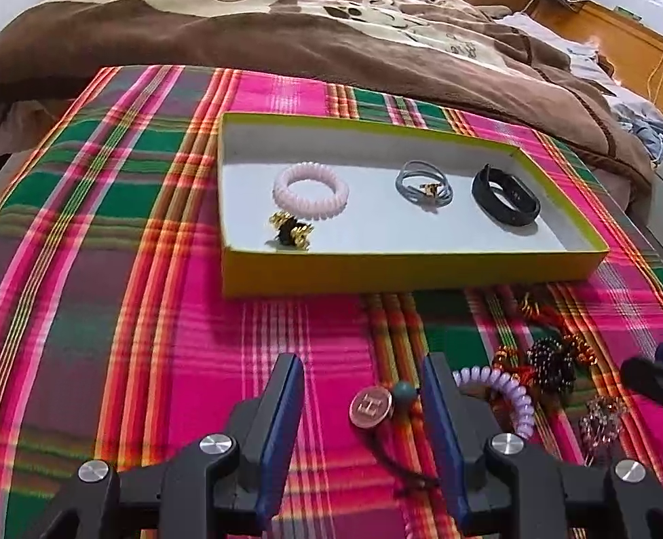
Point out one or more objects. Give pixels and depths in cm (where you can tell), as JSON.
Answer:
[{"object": "brown blanket", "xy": [269, 32], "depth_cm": 72.8}, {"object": "purple coil", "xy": [499, 383], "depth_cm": 18.7}, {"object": "cord", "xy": [372, 406]}, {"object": "yellow-rimmed white tray", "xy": [411, 272], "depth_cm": 22.6}, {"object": "pink coil bracelet", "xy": [311, 191]}, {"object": "black band", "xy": [506, 202]}]

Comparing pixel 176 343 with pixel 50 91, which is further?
pixel 50 91

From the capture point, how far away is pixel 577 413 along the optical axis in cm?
20.1

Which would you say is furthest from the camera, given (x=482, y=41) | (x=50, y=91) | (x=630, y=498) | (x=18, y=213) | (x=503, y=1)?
(x=503, y=1)

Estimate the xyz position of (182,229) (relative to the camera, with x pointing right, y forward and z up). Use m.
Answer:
(-0.090, 0.239, 0.024)

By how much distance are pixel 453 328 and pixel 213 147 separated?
0.723 feet

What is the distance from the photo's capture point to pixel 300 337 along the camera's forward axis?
8.05 inches

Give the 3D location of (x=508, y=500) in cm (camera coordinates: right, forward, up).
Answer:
(3.2, 6.4, -4.4)

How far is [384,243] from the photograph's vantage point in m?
0.265

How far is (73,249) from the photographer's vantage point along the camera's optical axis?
8.12 inches

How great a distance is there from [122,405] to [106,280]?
7.3 centimetres

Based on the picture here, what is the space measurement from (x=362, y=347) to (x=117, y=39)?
71.2 cm

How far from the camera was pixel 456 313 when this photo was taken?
238 millimetres

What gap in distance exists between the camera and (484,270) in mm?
242

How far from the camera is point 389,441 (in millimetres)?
174

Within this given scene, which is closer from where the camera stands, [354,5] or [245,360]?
[245,360]

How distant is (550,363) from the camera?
0.674 feet

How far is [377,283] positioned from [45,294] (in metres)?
0.182
